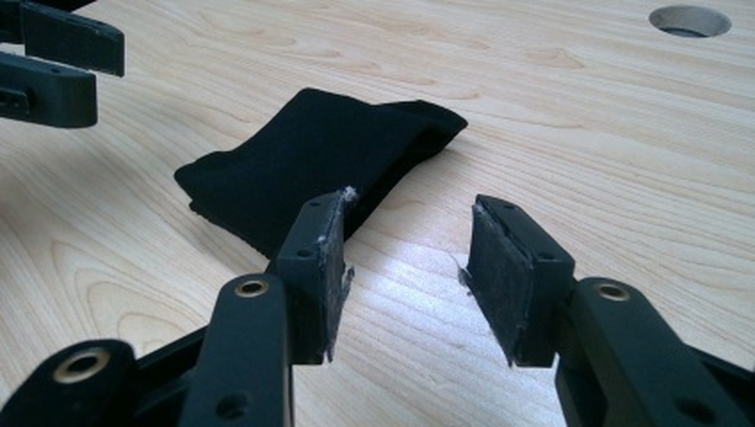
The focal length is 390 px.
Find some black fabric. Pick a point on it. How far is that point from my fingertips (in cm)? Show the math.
Where the fingertips would meet: pixel (407, 235), depth: about 11.2 cm
Black fabric: pixel (337, 143), depth: about 18.3 cm
Forward = object depth - fingertip depth = 18.3 - 11.2 = 7.1 cm
Right of the fingertips: about -2.7 cm
Down from the fingertips: about -4.0 cm
Straight-line distance = sqrt(forward^2 + right^2 + down^2) = sqrt(7.1^2 + (-2.7)^2 + (-4.0)^2) = 8.6 cm
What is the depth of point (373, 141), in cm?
18.0
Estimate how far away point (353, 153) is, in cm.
17.7
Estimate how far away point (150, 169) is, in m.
0.240
